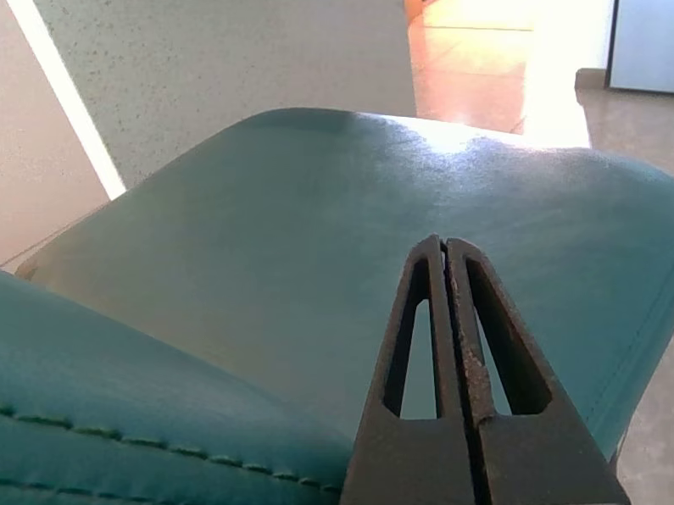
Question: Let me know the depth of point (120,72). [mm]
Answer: 572 millimeters

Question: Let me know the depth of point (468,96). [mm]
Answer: 1944 millimeters

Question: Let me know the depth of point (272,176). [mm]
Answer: 400 millimeters

